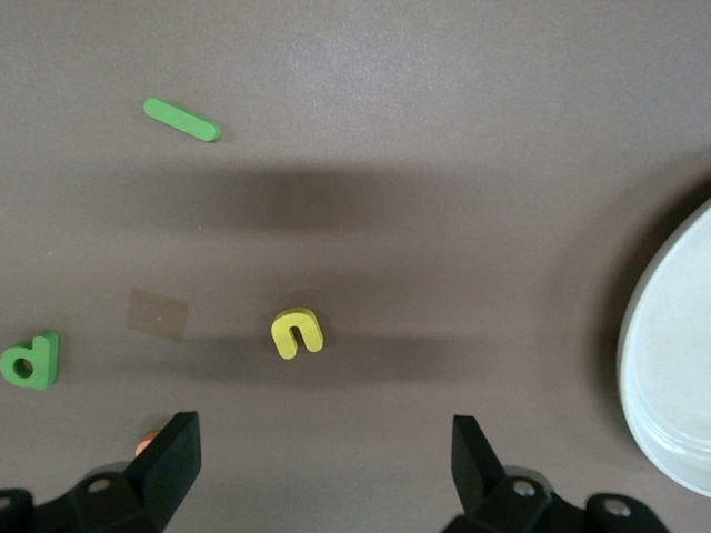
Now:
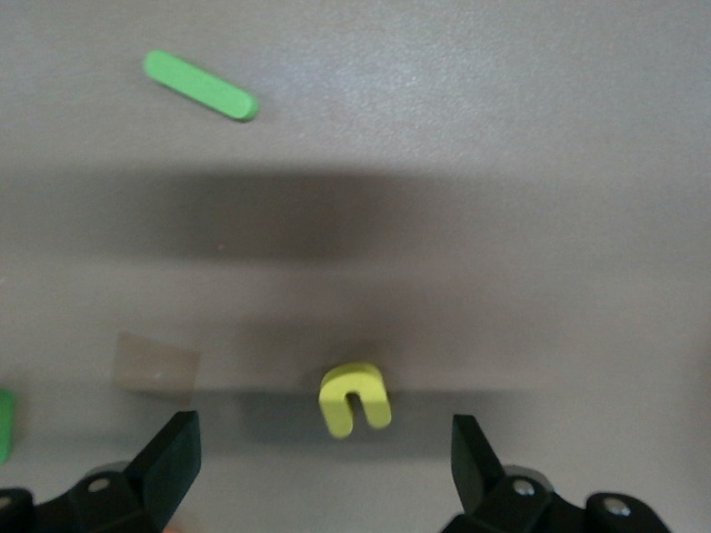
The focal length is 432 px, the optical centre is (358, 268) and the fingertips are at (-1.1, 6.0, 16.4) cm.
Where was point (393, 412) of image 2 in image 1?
[325, 342]
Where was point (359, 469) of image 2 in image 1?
[304, 384]
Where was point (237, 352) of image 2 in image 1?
[214, 300]
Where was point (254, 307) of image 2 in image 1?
[225, 268]
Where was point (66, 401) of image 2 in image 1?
[95, 338]
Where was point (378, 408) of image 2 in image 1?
[312, 338]
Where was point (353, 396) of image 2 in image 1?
[295, 330]
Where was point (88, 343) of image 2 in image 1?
[109, 297]
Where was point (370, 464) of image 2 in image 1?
[312, 380]
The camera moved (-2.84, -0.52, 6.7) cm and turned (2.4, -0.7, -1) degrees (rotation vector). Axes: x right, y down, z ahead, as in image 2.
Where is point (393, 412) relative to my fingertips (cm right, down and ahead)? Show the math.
Match in image 1: (325, 342)
Lens distortion: small
Without the rotation = (325, 342) rotated by (-2.4, 0.7, 1) degrees = (329, 360)
Disparity in x = 329 - 393 = -64 px
Pixels from centre = 329 - 358 = -29 px
Depth = (focal length · move right - pixels from centre · move ahead) / disparity = (432 · (-2.84) - (-29) · 6.7) / (-64) = (-1226.88 - (-194.3)) / (-64) = -1032.58 / (-64) = 16.1 cm
Right of the camera = (x - centre x) · depth / focal length = (393 - 358) · 16.1 / 432 = 1.3 cm
Down from the camera = (y - centre y) · depth / focal length = (412 - 268) · 16.1 / 432 = 5.4 cm
Offset = (right, down, depth) - fingertips = (1.3, 5.4, 16.1) - (-1.1, 6.0, 16.4) = (2.4, -0.6, -0.3) cm
Is that point where the fingertips would close? maybe
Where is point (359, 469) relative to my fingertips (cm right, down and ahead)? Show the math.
Match in image 1: (304, 384)
Lens distortion: small
Without the rotation = (304, 384) rotated by (-2.4, 0.7, 1) degrees = (307, 403)
Disparity in y = 403 - 469 = -66 px
Pixels from centre = 403 - 268 = 135 px
Depth = (focal length · move down - pixels from centre · move ahead) / disparity = (432 · (-0.52) - 135 · 6.7) / (-66) = (-224.64 - 904.5) / (-66) = -1129.14 / (-66) = 17.1 cm
Right of the camera = (x - centre x) · depth / focal length = (359 - 358) · 17.1 / 432 = 0.0 cm
Down from the camera = (y - centre y) · depth / focal length = (469 - 268) · 17.1 / 432 = 8.0 cm
Offset = (right, down, depth) - fingertips = (0.0, 8.0, 17.1) - (-1.1, 6.0, 16.4) = (1.1, 2.0, 0.7) cm
Is that point where the fingertips would close? no
